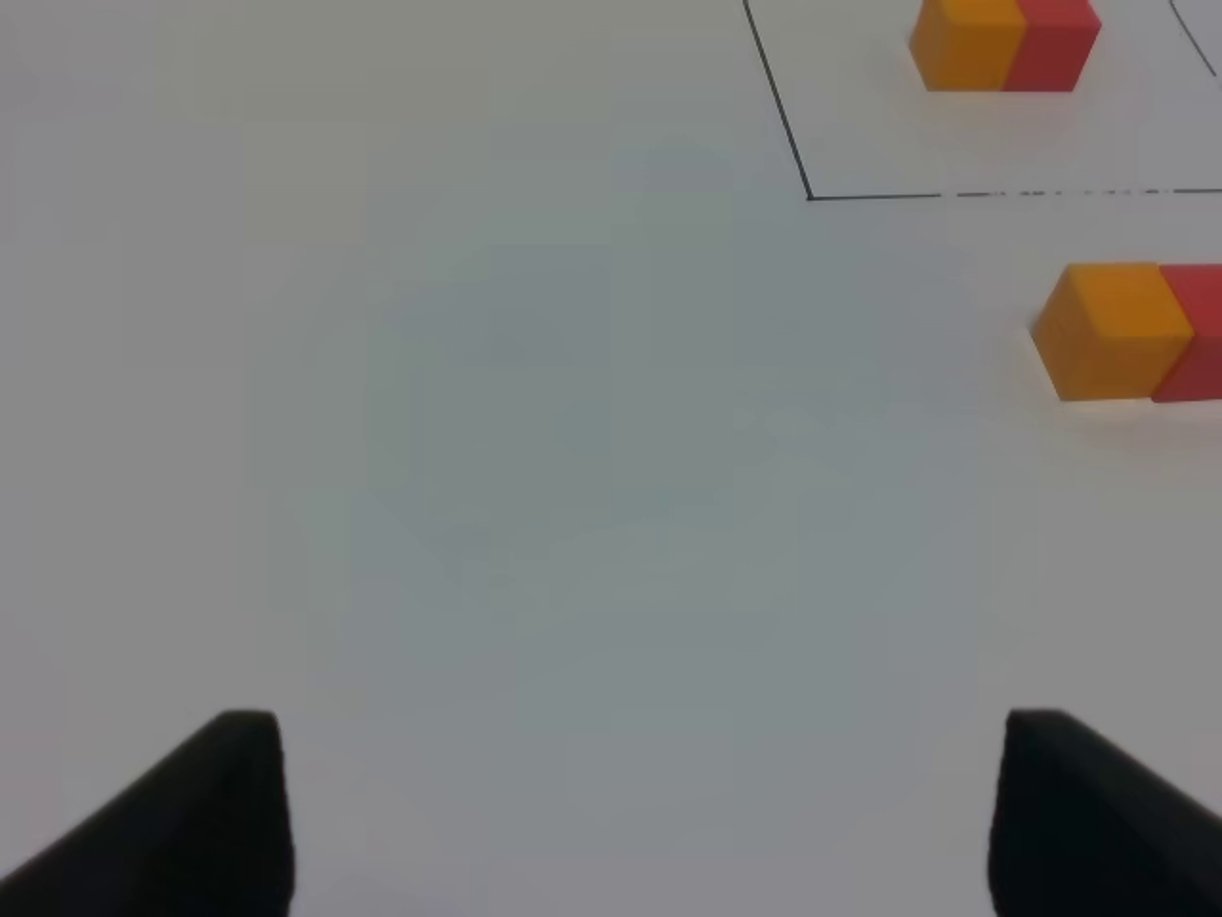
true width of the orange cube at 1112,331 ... 5.1cm
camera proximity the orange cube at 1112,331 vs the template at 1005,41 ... the orange cube
